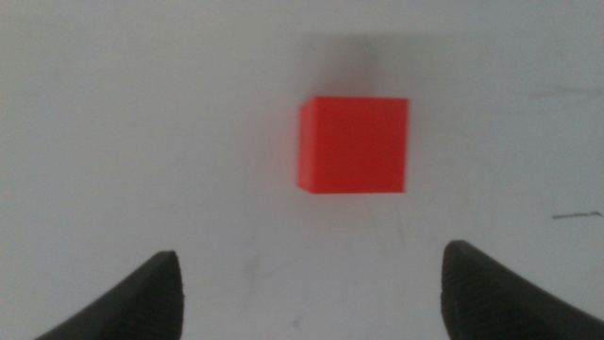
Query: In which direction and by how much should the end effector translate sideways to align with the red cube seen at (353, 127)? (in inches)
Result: That's 0.9 inches to the right.
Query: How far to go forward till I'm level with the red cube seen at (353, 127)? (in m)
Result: 0.119 meters ahead.
